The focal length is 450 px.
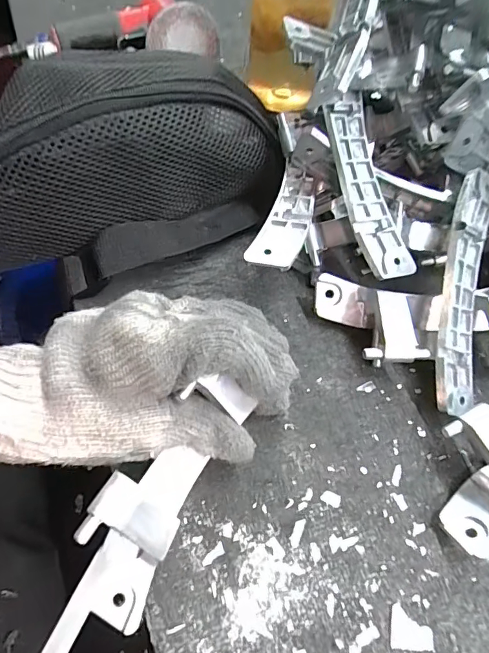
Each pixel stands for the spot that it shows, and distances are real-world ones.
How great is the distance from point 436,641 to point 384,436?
0.10 m

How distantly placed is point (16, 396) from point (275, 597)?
0.524 ft

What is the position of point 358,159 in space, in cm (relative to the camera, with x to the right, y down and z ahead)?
(7.3, -10.7, 28.9)

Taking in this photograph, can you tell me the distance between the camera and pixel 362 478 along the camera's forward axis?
0.850 feet

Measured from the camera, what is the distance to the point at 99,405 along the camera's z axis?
0.20 meters

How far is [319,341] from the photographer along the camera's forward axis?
303 mm

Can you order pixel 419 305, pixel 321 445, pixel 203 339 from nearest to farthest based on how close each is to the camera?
1. pixel 203 339
2. pixel 321 445
3. pixel 419 305

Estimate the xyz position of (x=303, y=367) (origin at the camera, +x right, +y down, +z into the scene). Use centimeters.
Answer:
(3.8, 2.6, 29.2)

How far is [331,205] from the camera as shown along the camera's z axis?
321mm

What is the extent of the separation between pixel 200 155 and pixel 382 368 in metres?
0.19

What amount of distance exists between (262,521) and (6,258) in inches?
9.39

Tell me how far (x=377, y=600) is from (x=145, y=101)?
0.30 meters

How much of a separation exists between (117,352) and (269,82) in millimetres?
351

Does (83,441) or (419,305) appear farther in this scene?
(419,305)

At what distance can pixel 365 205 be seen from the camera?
28.5cm

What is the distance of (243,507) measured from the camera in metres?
0.25

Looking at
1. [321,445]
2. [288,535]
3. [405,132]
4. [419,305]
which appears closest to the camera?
[288,535]

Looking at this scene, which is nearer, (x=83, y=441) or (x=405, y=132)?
(x=83, y=441)

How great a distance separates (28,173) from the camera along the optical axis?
0.26 m

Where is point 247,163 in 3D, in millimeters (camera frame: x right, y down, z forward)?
(2, -119, 329)

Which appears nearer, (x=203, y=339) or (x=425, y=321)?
(x=203, y=339)

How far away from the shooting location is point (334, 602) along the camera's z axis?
22.7 cm

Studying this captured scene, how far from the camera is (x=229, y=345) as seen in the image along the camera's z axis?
0.21 meters
